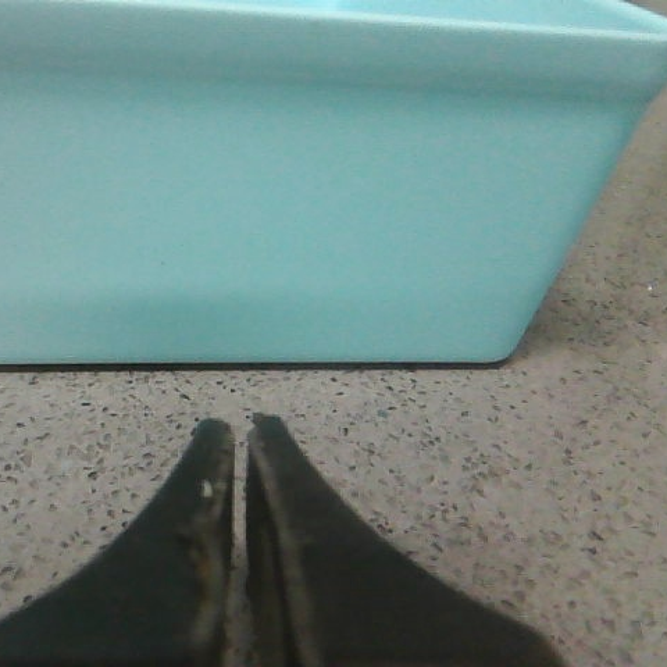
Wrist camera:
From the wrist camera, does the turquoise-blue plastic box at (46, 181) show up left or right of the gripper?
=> Left, no doubt.
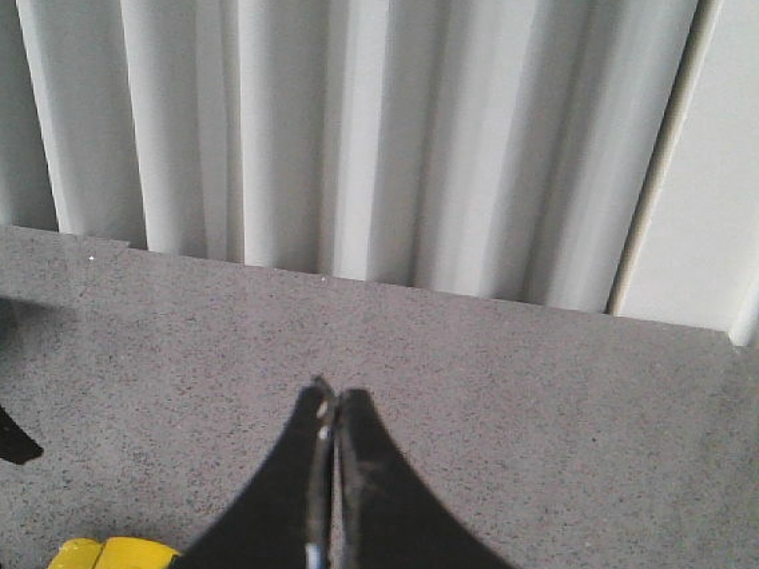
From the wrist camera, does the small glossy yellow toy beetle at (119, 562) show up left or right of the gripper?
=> Left, no doubt.
